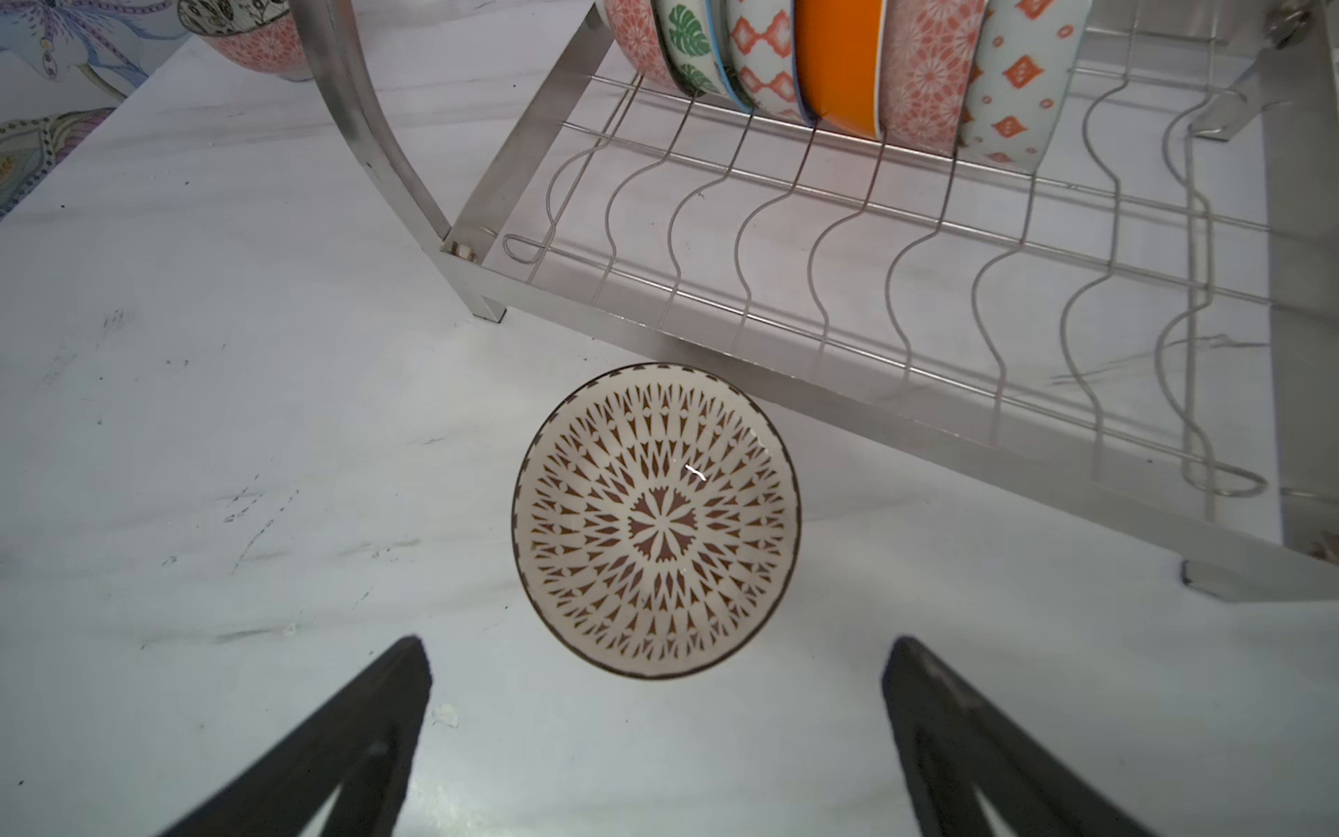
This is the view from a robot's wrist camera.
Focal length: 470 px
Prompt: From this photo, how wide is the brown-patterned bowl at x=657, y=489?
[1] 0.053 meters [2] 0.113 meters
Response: 2

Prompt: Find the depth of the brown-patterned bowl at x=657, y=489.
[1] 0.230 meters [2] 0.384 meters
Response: 1

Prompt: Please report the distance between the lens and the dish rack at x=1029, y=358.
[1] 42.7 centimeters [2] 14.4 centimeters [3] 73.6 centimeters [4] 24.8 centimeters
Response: 4

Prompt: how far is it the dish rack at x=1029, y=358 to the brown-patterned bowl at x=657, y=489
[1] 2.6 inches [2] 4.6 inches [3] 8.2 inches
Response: 3

